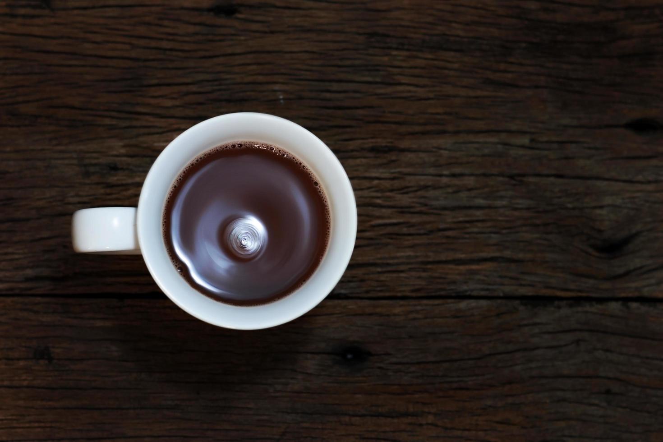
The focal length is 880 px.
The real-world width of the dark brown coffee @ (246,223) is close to 6.9 centimetres.
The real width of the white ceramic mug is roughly 8.2 centimetres.
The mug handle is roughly 1.7 centimetres across.
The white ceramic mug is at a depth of 34.0 centimetres.
